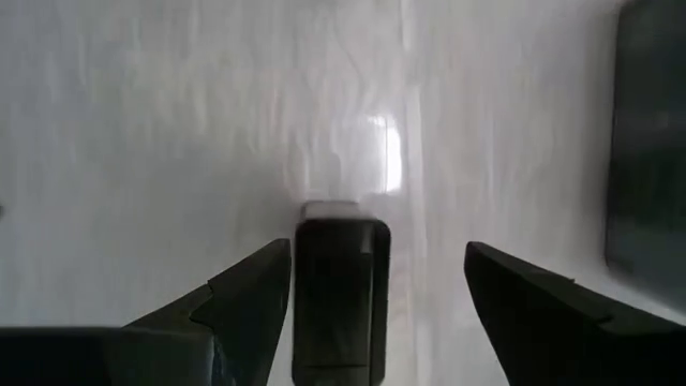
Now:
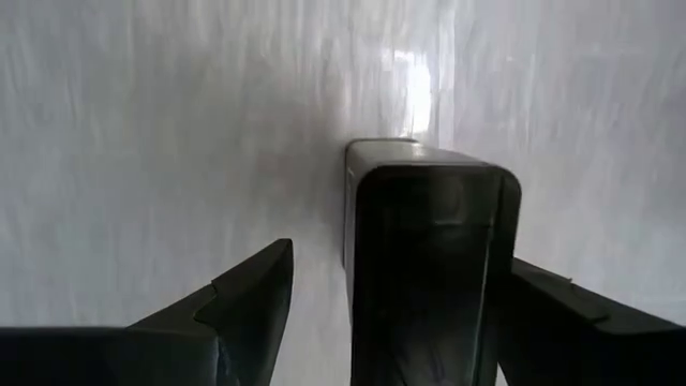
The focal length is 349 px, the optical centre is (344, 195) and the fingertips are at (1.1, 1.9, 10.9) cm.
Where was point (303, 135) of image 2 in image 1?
[273, 198]
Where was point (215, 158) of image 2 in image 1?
[205, 217]
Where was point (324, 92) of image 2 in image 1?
[289, 166]
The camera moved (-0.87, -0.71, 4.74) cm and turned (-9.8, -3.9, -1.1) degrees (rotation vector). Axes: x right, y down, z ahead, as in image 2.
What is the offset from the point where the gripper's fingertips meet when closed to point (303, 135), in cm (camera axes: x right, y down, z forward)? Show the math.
In image 1: (273, 198)
Lens distortion: small
Without the rotation = (273, 198) rotated by (9.8, 3.9, 1.1) degrees = (297, 137)
Parallax in x = 297 - 303 = -6 px, too small to triangulate
Depth by eye ~ 13.7 cm
Right of the camera = (x - centre x) * depth / focal length = (303 - 344) * 13.7 / 349 = -1.6 cm
Down from the camera = (y - centre y) * depth / focal length = (135 - 195) * 13.7 / 349 = -2.4 cm
Offset = (right, down, depth) - fingertips = (-1.6, -2.4, 13.7) - (1.1, 1.9, 10.9) = (-2.7, -4.3, 2.8) cm
Between the fingers? no
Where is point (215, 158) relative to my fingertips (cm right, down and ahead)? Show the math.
In image 1: (205, 217)
Lens distortion: small
Without the rotation = (205, 217) rotated by (9.8, 3.9, 1.1) degrees = (232, 155)
Parallax in x = 232 - 215 = 17 px
Pixels from centre = 232 - 344 = -112 px
Depth = (focal length * move right - pixels from centre * move ahead) / parallax = (349 * (-0.87) - (-112) * 4.74) / 17 = (-303.63 - (-530.88)) / 17 = 227.25 / 17 = 13.4 cm
Right of the camera = (x - centre x) * depth / focal length = (215 - 344) * 13.4 / 349 = -5.0 cm
Down from the camera = (y - centre y) * depth / focal length = (158 - 195) * 13.4 / 349 = -1.4 cm
Offset = (right, down, depth) - fingertips = (-5.0, -1.4, 13.4) - (1.1, 1.9, 10.9) = (-6.1, -3.3, 2.5) cm
Between the fingers? no
